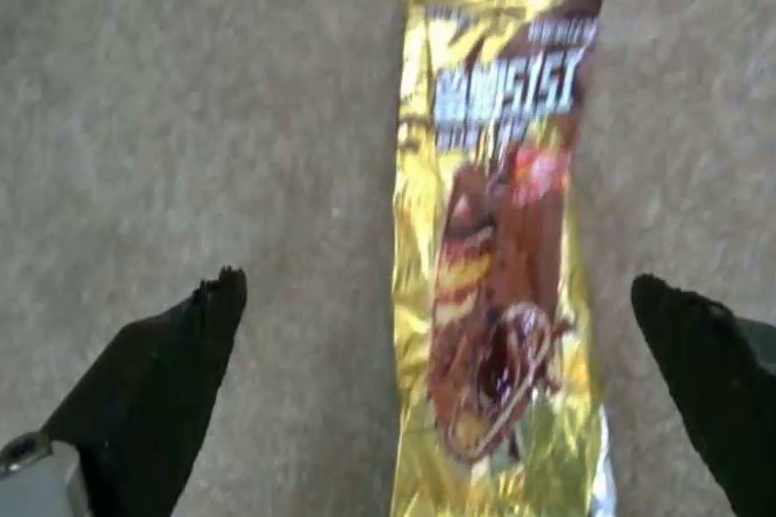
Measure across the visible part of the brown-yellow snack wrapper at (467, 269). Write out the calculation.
True size ≈ 7.0 cm
Edges: (392, 269), (584, 269)
Size in pixels = 584 - 392 = 192 px
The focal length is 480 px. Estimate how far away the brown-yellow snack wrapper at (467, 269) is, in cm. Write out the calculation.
Depth = focal length · true size / size in pixels = 480 · 7.0 / 192 = 17.5 cm
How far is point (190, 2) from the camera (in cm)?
22.8
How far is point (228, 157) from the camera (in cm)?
20.4
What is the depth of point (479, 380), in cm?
16.0
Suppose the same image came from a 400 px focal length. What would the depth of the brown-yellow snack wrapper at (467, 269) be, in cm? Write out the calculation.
Depth = focal length · true size / size in pixels = 400 · 7.0 / 192 = 14.6 cm
